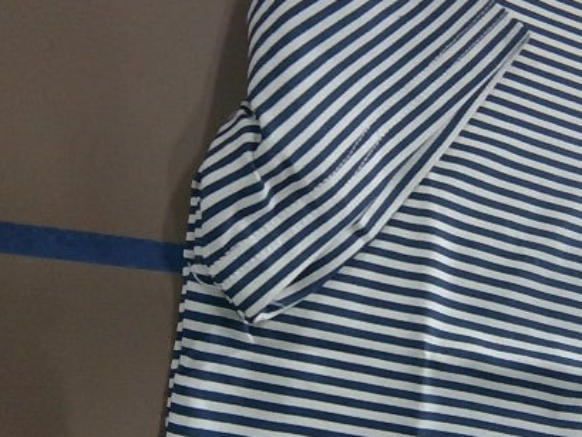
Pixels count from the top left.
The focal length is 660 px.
<question>depth check: pixel x=207, y=33 vs pixel x=39, y=325, which is farther</question>
<answer>pixel x=207, y=33</answer>
<question>Compute the norm of the vector from pixel x=537, y=71 to pixel x=207, y=33. In m, please.</question>
<answer>approximately 0.139 meters</answer>
<question>What distance is pixel x=537, y=71 from the camera at? In m, please.</question>
<answer>approximately 0.282 meters</answer>
